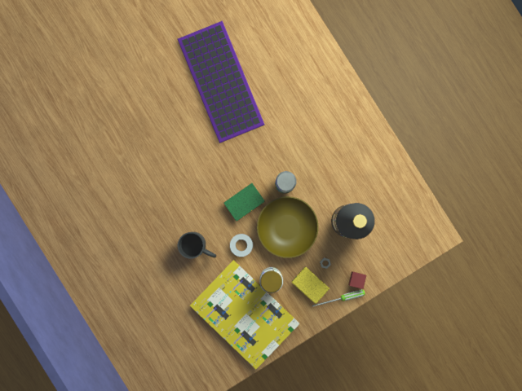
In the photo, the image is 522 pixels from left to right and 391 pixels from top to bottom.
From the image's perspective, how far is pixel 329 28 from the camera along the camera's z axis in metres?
3.336

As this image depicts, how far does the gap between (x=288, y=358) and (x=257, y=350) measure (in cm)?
97.7

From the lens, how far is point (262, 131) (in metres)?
2.391

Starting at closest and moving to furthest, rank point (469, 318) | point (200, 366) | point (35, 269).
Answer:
point (35, 269) → point (200, 366) → point (469, 318)

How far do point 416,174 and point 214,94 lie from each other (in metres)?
0.579

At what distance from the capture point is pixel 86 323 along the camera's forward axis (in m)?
2.367

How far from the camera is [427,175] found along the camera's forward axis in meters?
3.319

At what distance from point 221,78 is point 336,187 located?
0.422m

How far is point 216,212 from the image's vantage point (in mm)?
2385

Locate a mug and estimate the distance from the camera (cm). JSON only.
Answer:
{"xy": [193, 245], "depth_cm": 237.9}

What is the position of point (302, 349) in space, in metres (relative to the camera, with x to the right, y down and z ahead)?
(0.152, 0.571, 3.304)

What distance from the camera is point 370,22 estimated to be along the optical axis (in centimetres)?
333.6

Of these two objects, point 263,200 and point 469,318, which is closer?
point 263,200

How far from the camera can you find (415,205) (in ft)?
7.819

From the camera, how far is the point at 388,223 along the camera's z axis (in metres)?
2.382

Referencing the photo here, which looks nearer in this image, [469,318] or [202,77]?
[202,77]

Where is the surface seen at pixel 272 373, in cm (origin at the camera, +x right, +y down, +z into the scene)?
(4.1, 65.8, 330.2)

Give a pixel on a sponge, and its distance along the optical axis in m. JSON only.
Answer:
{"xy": [244, 202], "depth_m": 2.356}

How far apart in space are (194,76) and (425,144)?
1.233 meters
